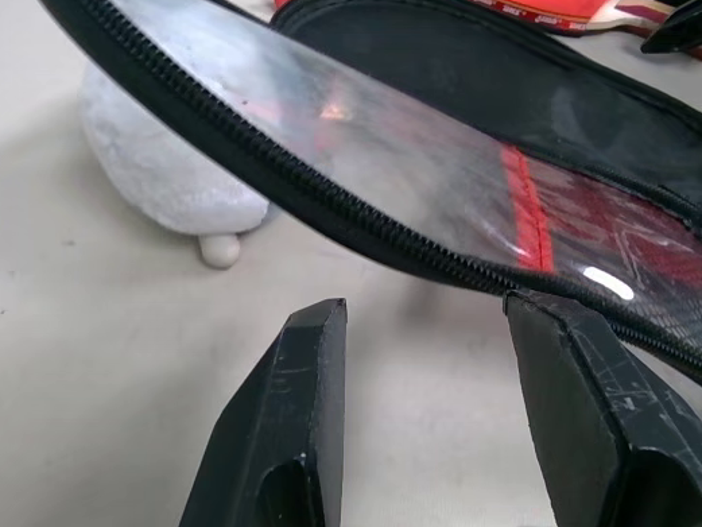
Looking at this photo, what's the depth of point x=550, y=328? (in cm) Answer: Around 8.2 centimetres
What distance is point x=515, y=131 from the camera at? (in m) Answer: Around 0.268 metres
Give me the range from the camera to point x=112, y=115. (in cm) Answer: Around 15.4 centimetres
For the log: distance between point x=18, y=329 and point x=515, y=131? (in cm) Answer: Around 23.0 centimetres
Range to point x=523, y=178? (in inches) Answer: Around 8.0 inches
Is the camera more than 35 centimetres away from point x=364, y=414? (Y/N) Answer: N
